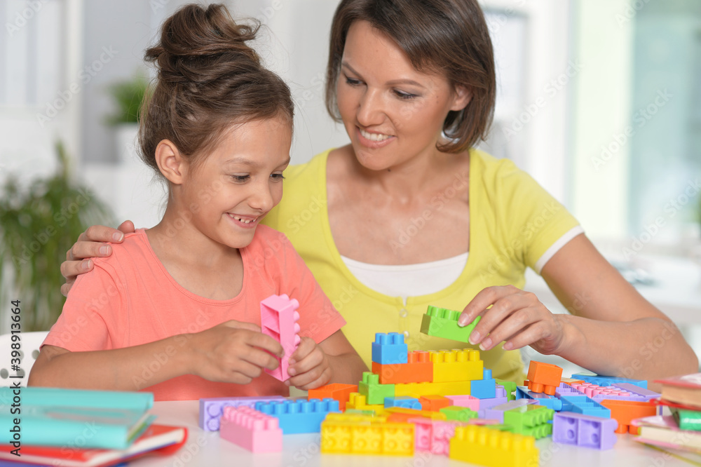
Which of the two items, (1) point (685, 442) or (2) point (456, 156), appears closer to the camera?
(1) point (685, 442)

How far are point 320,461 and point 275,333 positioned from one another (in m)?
0.28

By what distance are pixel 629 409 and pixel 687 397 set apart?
0.37 feet

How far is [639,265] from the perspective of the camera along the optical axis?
9.73 feet

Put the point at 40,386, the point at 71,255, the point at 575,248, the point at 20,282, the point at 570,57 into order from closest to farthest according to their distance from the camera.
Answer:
the point at 40,386, the point at 71,255, the point at 575,248, the point at 20,282, the point at 570,57

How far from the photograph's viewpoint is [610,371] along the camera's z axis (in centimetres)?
134

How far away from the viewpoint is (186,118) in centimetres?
127

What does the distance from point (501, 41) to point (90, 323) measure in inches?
144

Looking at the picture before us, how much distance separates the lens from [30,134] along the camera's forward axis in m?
3.36

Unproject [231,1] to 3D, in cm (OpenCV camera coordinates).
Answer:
(-56, -109, 307)

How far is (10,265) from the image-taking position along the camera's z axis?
3.00 m

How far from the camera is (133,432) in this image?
757 mm

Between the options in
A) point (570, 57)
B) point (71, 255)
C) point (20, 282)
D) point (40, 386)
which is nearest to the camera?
point (40, 386)

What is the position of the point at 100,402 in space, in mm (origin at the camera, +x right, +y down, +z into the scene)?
(-296, 200, 774)

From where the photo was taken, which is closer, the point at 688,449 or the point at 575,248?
the point at 688,449

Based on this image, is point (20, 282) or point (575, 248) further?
point (20, 282)

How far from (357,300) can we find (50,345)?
2.45 feet

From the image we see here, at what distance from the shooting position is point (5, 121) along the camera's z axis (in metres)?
3.30

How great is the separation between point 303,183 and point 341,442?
3.28 feet

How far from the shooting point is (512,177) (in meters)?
1.69

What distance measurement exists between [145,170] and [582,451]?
2.57 meters

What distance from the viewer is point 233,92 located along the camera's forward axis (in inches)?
50.4

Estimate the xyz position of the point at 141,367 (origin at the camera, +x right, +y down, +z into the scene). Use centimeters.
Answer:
(-33, 22, 105)
